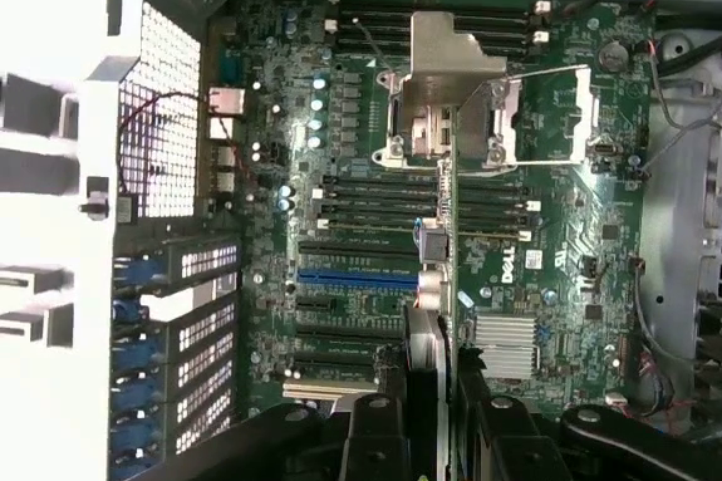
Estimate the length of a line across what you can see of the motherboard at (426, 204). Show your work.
Real size ≈ 29.9 cm
Edge pixels: (222, 200), (641, 209)
Apparent size = sqrt((641 - 222)^2 + (209 - 200)^2) = 419 px
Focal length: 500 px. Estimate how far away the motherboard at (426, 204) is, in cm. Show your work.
Depth = focal length * real size / apparent size = 500 * 29.9 / 419 = 35.7 cm
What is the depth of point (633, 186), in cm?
35.0
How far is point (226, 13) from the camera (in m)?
0.34
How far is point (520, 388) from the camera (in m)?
0.36
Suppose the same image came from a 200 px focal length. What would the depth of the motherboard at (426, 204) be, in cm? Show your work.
Depth = focal length * real size / apparent size = 200 * 29.9 / 419 = 14.3 cm
